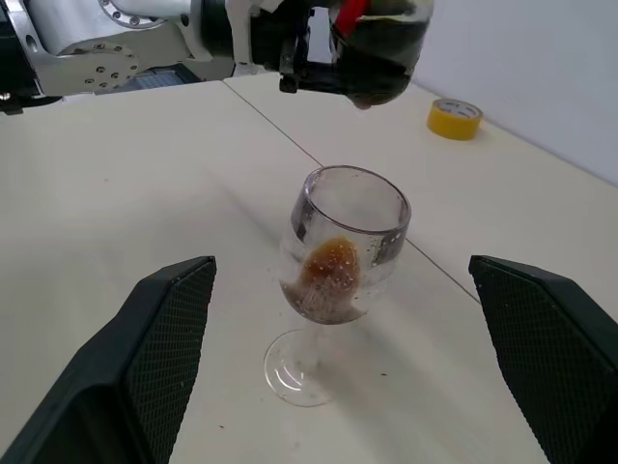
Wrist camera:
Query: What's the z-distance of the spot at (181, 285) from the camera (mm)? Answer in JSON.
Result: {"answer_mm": 78}
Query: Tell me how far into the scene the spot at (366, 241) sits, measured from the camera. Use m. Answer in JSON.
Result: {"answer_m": 0.182}
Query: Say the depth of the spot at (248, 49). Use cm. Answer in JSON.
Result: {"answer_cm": 23.2}
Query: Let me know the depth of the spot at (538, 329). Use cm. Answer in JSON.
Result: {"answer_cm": 7.4}
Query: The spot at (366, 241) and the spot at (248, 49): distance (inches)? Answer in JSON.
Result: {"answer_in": 5.6}
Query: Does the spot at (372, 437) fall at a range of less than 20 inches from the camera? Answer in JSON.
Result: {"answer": true}
